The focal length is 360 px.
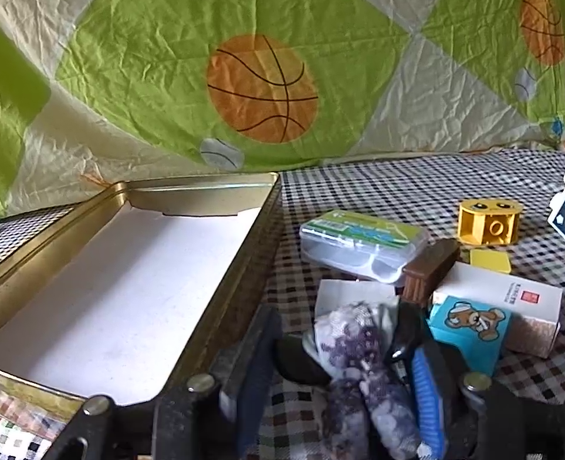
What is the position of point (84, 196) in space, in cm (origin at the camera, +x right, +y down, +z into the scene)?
(-31.3, -5.0, 50.2)

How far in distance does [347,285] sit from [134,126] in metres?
0.40

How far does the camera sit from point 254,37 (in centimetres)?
43.5

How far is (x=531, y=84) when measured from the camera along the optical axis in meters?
0.51

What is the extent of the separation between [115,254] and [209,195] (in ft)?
0.38

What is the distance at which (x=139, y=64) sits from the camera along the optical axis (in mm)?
423

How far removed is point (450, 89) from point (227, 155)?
36.8 cm

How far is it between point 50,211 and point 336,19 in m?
0.52

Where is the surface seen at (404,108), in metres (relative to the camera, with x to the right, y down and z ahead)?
(0.184, -0.188, 0.508)

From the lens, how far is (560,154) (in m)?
0.49

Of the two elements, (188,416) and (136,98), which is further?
(136,98)

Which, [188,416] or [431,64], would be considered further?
[431,64]

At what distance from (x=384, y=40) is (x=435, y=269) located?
0.41m

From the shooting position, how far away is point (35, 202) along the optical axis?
0.47 meters

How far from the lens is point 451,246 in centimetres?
23.1

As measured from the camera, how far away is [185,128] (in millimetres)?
480

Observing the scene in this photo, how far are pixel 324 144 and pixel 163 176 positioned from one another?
9.78 inches

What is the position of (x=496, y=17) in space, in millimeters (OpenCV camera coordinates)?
(356, -373, 459)

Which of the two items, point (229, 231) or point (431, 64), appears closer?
point (229, 231)

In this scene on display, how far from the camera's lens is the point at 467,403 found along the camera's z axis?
0.218 feet

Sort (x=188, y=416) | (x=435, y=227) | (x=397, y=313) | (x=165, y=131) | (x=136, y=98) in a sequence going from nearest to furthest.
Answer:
(x=188, y=416), (x=397, y=313), (x=435, y=227), (x=136, y=98), (x=165, y=131)

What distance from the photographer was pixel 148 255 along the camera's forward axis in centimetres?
30.9

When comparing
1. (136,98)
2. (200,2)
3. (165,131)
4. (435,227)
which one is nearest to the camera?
(435,227)
